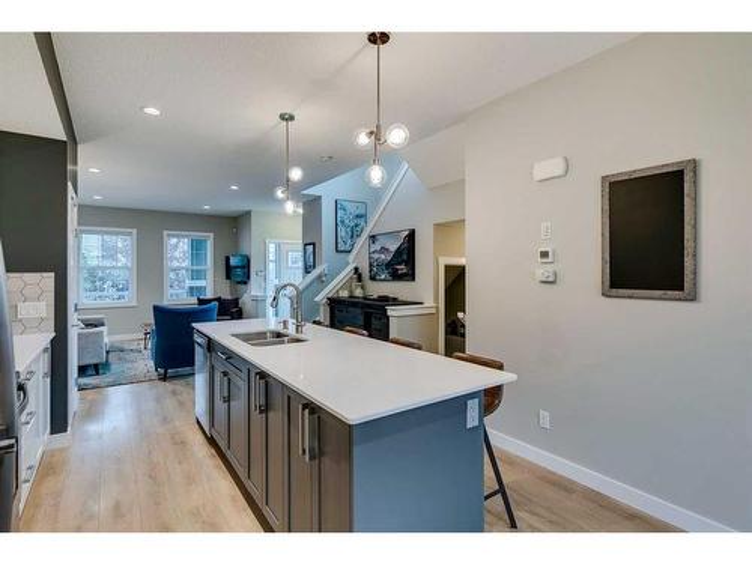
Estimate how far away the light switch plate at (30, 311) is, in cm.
308.4
